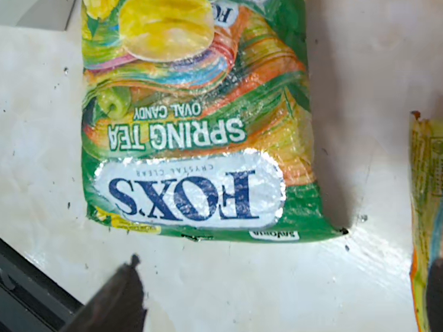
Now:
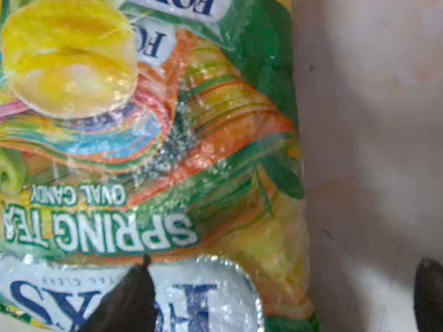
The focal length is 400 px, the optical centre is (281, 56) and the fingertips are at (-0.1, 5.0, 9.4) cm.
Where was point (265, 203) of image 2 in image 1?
[288, 111]
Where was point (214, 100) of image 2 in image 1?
[260, 48]
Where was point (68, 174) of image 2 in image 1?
[163, 97]
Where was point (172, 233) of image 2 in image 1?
[230, 132]
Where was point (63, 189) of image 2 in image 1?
[158, 107]
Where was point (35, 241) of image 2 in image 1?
[134, 147]
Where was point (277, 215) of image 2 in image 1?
[295, 119]
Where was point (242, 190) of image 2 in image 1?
[275, 102]
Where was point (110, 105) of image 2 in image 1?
[195, 52]
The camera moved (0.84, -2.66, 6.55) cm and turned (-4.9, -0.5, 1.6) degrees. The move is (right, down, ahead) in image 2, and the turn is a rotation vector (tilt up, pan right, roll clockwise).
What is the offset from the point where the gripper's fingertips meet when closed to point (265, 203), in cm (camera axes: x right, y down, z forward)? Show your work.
In image 1: (288, 111)
Lens distortion: small
Corrected for the turn = (288, 111) rotated by (4.9, 0.5, -1.6) degrees = (292, 76)
Shift in y = 76 - 203 = -127 px
Pixels from centre = 76 - 56 = 20 px
Depth = (focal length · move down - pixels from centre · move ahead) / shift = (400 · (-2.66) - 20 · 6.55) / (-127) = (-1064 - 131) / (-127) = -1195 / (-127) = 9.4 cm
Right of the camera ≈ -0.4 cm
Down from the camera ≈ 3.2 cm
Offset = (right, down, depth) - fingertips = (-0.4, 3.2, 9.4) - (-0.1, 5.0, 9.4) = (-0.3, -1.8, 0.0) cm
Would closing now pinch that exact spot? maybe
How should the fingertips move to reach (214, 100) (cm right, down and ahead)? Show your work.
In image 1: (260, 48)
Lens distortion: small
Corrected for the turn = (260, 48) rotated by (4.9, 0.5, -1.6) degrees = (263, 14)
Shift in y = 14 - 100 = -86 px
Pixels from centre = 14 - 56 = -42 px
Depth = (focal length · move down - pixels from centre · move ahead) / shift = (400 · (-2.66) - (-42) · 6.55) / (-86) = (-1064 - (-275.1)) / (-86) = -788.9 / (-86) = 9.2 cm
Right of the camera = (x - centre x) · depth / focal length = (214 - 281) · 9.2 / 400 = -1.5 cm
Down from the camera = (y - centre y) · depth / focal length = (100 - 56) · 9.2 / 400 = 1.0 cm
Offset = (right, down, depth) - fingertips = (-1.5, 1.0, 9.2) - (-0.1, 5.0, 9.4) = (-1.4, -4.0, -0.2) cm
Would closing now pinch that exact spot? no
